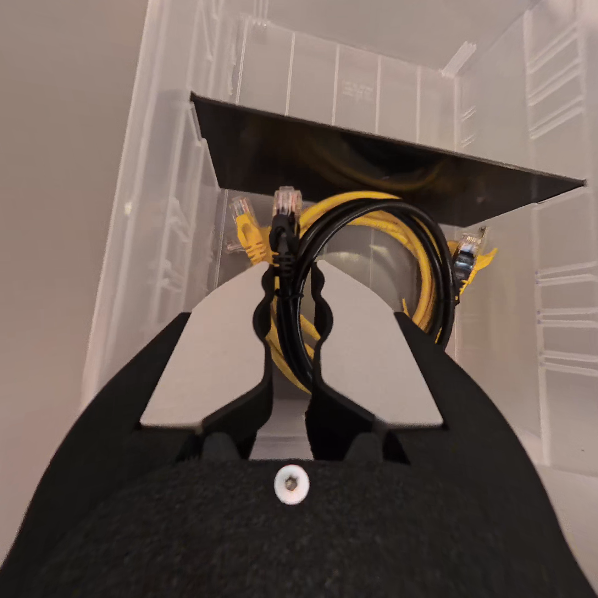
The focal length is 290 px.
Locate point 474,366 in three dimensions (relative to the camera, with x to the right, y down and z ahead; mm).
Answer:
(122, 46, 203)

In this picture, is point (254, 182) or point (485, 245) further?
point (485, 245)

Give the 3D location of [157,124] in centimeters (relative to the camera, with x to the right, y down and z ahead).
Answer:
(-4.3, -5.4, 8.4)

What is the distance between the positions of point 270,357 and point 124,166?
0.07 meters

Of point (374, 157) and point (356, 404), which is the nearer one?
point (356, 404)

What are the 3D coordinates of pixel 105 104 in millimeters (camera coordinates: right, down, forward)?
(-121, -123, 172)

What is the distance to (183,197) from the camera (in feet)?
0.38

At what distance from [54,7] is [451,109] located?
0.939 ft

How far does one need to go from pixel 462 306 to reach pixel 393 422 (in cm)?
18.3

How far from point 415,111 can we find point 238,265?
0.19 metres

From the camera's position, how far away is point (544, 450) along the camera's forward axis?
0.525 ft

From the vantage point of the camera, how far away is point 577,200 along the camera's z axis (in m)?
0.15

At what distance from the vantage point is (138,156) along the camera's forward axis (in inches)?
3.12

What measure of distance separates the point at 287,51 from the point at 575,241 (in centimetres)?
22.2

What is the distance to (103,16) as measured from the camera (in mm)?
175

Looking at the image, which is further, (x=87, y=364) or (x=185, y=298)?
(x=185, y=298)

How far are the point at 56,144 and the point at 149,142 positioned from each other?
13.9 cm

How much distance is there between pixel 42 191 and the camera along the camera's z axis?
161 millimetres

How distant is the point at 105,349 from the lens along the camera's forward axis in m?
0.07

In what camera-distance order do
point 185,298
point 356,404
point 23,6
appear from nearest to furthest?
point 356,404 → point 185,298 → point 23,6

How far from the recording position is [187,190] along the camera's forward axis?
0.393 ft

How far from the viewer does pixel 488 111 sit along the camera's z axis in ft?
0.67

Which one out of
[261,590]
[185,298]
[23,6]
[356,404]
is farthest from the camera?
[23,6]
